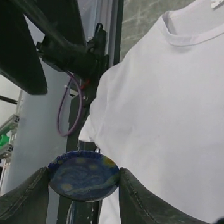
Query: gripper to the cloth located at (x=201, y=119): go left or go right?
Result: right
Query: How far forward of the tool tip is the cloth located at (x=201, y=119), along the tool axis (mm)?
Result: 150mm
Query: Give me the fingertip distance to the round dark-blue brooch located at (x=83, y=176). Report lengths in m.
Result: 0.007m
